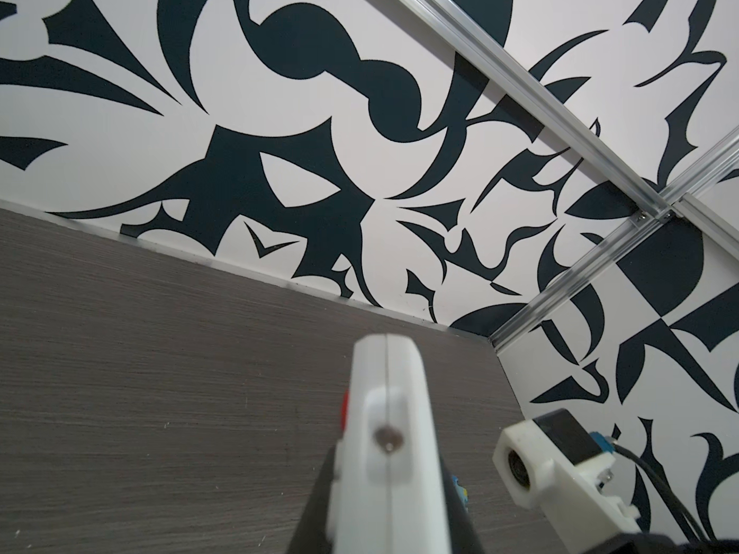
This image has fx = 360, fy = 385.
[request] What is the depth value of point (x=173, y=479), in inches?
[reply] around 13.4 in
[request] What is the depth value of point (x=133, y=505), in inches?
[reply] around 12.4 in
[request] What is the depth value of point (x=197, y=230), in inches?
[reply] around 20.2 in
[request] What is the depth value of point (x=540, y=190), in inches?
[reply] around 23.3 in
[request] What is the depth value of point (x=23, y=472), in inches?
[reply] around 11.5 in
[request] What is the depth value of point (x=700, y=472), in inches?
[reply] around 21.0 in
